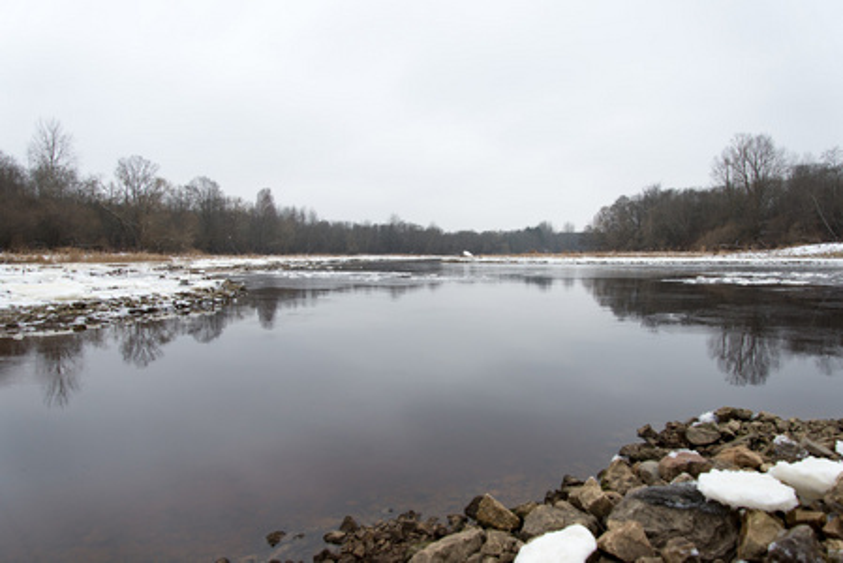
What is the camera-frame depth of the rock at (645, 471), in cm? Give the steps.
Opposite edges: (633, 469), (659, 469)
Real span across the view ≈ 21.2 cm
Apparent span = 659 - 633 = 26 px
Focal length ≈ 450 px
Distance from the camera = focal length × real span / apparent span = 450 × 21.2 / 26 = 366.9 cm
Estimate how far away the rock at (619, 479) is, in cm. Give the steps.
Opposite edges: (609, 463), (628, 490)
Real span across the view ≈ 26.7 cm
Apparent span = √((628 - 609)² + (490 - 463)²) = 33 px
Distance from the camera = focal length × real span / apparent span = 450 × 26.7 / 33 = 364.1 cm
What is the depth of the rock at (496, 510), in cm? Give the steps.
Opposite edges: (471, 499), (513, 531)
Real span across the view ≈ 36.4 cm
Apparent span = √((513 - 471)² + (531 - 499)²) = 53 px
Distance from the camera = focal length × real span / apparent span = 450 × 36.4 / 53 = 309.1 cm
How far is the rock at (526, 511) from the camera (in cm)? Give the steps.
Opposite edges: (519, 518), (538, 502)
Real span across the view ≈ 18.2 cm
Apparent span = √((538 - 519)² + (518 - 502)²) = 25 px
Distance from the camera = focal length × real span / apparent span = 450 × 18.2 / 25 = 327.6 cm
